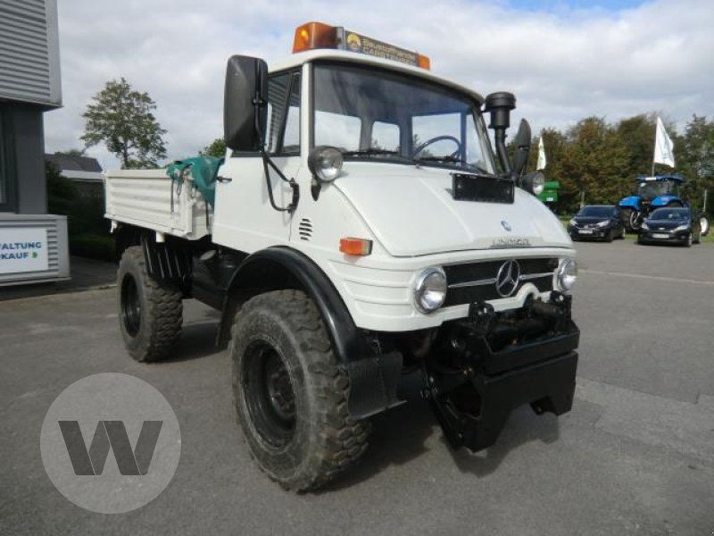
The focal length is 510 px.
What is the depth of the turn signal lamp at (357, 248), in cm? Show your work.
Edge pixels: (338, 246), (371, 248)
Real size ≈ 15.8 cm
Size in pixels = √((371 - 338)² + (248 - 246)²) = 33 px
Depth = focal length · real size / size in pixels = 510 · 15.8 / 33 = 244.2 cm
